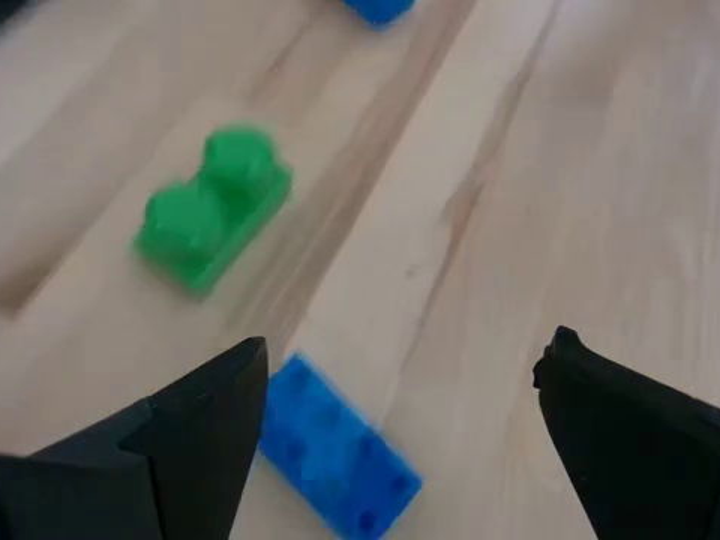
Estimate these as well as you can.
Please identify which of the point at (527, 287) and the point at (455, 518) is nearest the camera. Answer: point at (455, 518)
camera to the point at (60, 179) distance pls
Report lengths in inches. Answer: 7.6
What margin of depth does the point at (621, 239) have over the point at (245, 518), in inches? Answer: 3.1
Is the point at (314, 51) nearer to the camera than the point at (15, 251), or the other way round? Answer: point at (15, 251)
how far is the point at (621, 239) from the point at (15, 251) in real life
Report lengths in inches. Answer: 10.4
